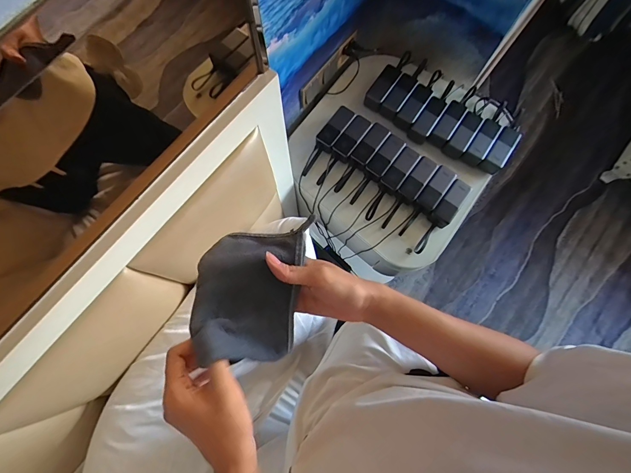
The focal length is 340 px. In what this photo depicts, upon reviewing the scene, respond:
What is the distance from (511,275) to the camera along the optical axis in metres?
1.359

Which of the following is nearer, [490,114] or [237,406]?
[237,406]

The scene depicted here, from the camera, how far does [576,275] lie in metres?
1.284

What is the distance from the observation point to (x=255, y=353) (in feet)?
1.100

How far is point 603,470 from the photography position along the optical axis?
19.2 cm

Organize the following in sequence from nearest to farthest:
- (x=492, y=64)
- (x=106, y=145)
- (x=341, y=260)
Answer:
(x=106, y=145)
(x=341, y=260)
(x=492, y=64)

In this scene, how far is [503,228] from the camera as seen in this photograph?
4.874 ft

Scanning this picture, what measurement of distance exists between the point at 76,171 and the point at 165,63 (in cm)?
95.4

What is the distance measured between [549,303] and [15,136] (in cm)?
163.5

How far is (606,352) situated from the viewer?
11.07 inches

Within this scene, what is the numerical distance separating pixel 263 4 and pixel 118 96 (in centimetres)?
64.1

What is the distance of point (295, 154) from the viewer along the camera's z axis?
0.965 m

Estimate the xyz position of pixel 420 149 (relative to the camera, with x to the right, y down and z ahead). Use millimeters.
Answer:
(309, -255, 993)

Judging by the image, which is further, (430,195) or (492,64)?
(492,64)

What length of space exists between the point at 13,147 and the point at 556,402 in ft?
2.947

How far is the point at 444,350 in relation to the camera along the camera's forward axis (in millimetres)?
370

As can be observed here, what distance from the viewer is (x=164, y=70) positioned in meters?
1.693

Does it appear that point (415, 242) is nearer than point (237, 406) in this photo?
No

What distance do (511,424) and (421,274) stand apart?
48.16 inches

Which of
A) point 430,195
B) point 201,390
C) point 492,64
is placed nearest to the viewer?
point 201,390

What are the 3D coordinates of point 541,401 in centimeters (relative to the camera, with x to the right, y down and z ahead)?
(19.4, 14.2, 29.0)

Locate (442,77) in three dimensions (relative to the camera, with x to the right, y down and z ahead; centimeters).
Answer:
(38.7, -48.6, 102.9)

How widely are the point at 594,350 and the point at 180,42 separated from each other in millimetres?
1955
